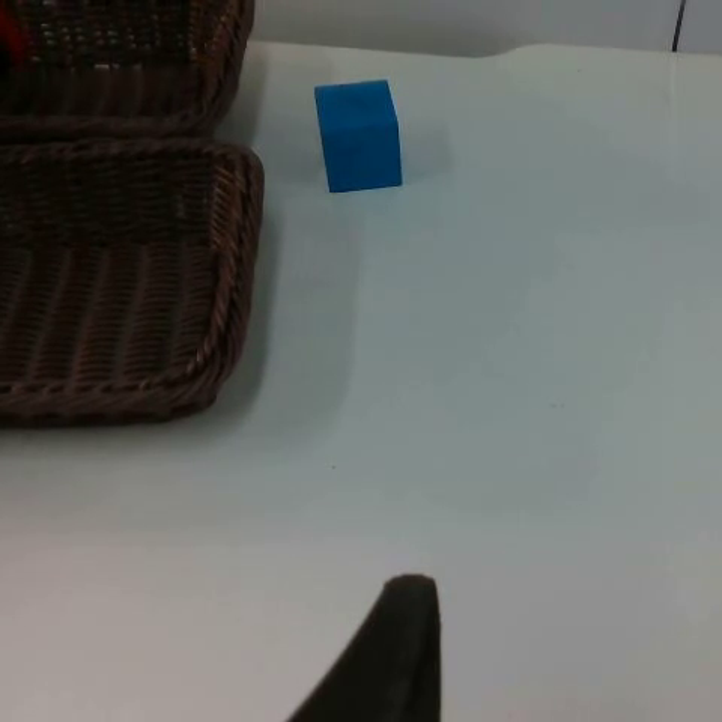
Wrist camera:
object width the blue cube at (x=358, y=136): 5 centimeters
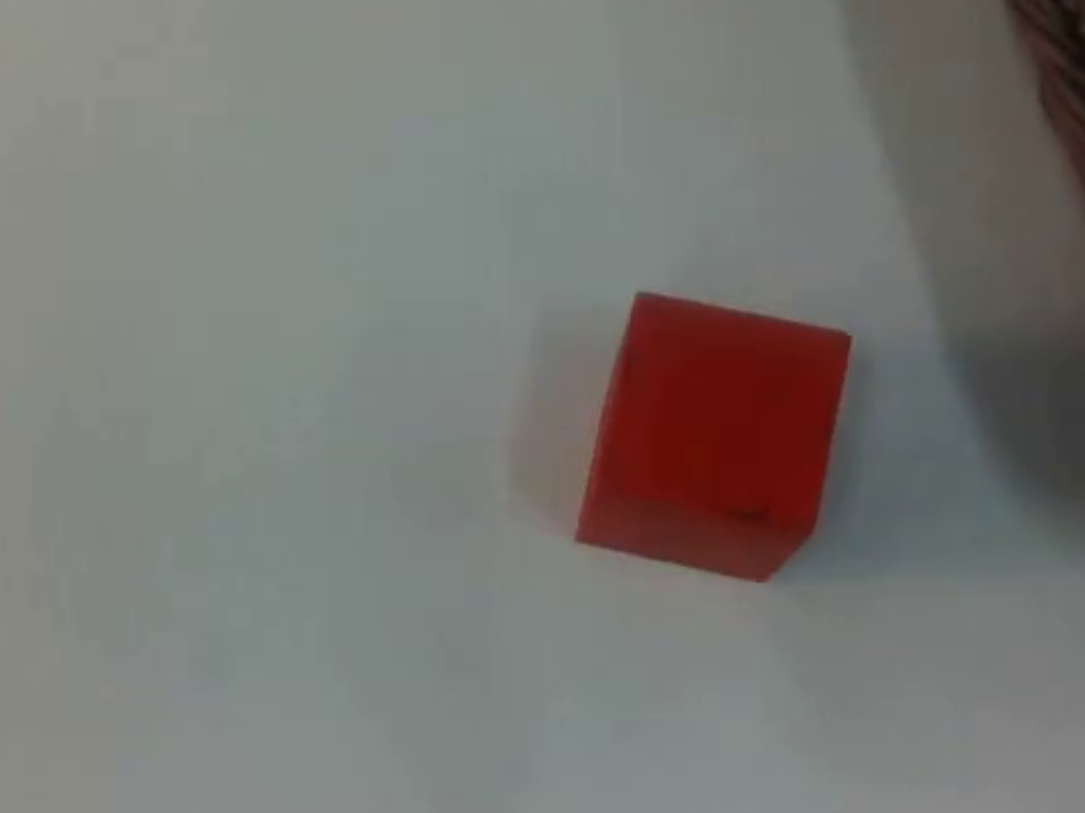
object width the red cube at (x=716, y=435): 5 centimeters
